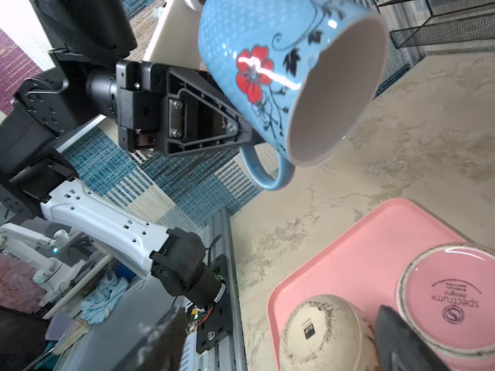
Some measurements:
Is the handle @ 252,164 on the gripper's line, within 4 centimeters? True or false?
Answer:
True
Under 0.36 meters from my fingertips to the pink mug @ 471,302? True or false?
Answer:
True
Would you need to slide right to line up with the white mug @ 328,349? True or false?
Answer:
True
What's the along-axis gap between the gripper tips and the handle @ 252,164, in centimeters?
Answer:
The handle @ 252,164 is 11.6 centimeters ahead.
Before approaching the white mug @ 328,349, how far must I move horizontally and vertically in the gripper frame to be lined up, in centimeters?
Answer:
Move the gripper 4.3 centimeters right and 14.4 centimeters down.
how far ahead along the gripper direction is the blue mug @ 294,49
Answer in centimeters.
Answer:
6.0 centimeters or so.
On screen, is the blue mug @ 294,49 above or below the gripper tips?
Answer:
In the photo, the blue mug @ 294,49 is above the gripper tips.
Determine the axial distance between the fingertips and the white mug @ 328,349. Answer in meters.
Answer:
Around 0.077 meters forward.
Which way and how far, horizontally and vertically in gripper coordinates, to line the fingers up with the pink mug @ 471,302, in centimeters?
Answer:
To line the gripper up with the pink mug @ 471,302 in its own frame, it should move 12.5 centimeters right and 6.0 centimeters down.
